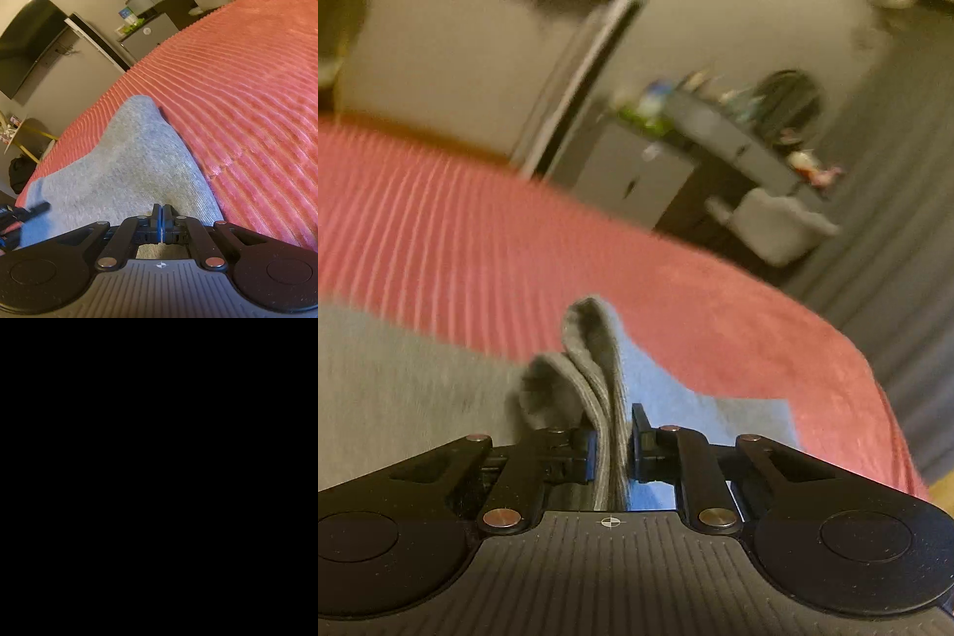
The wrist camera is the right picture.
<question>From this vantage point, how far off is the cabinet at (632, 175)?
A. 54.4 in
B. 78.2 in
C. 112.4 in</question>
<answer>A. 54.4 in</answer>
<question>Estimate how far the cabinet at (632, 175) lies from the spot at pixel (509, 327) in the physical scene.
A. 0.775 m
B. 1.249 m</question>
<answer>B. 1.249 m</answer>
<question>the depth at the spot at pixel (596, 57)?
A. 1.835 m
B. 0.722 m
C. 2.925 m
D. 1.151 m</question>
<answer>D. 1.151 m</answer>
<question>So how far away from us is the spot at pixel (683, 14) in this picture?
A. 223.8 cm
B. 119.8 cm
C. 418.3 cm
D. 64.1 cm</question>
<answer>B. 119.8 cm</answer>
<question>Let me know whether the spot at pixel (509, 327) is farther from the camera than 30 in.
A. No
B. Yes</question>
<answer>A. No</answer>
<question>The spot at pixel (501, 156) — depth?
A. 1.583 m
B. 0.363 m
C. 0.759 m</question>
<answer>A. 1.583 m</answer>
